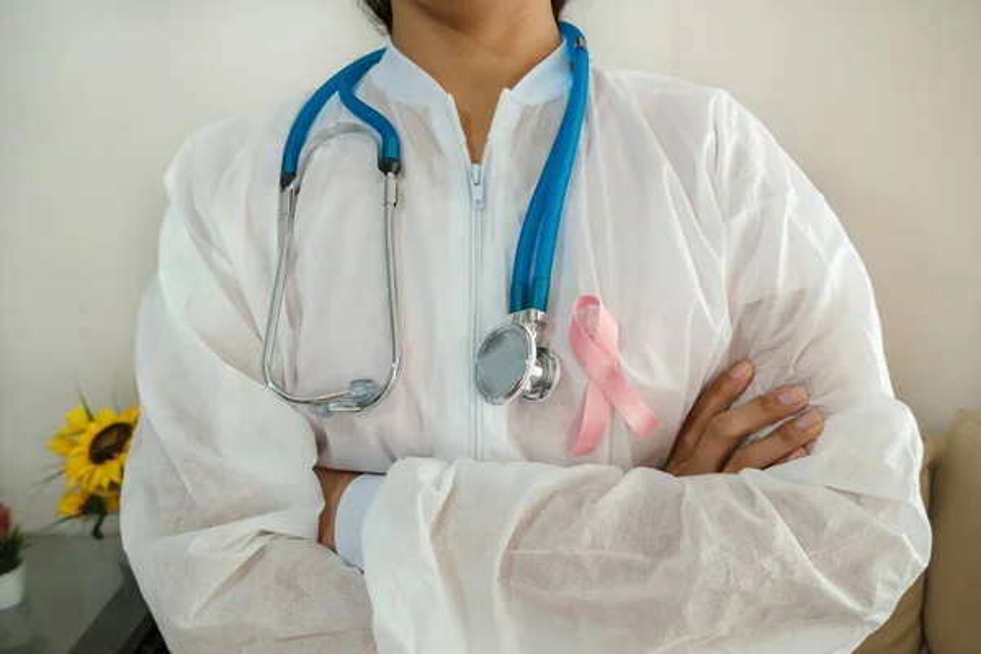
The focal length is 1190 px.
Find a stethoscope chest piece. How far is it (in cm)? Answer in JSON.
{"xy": [517, 362], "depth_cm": 80.7}
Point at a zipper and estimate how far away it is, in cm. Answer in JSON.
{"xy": [474, 300], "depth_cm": 86.5}
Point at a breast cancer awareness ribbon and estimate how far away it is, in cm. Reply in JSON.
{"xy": [604, 376], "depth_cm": 83.3}
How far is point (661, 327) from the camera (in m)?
0.846
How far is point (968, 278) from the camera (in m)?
1.210
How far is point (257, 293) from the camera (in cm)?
87.5
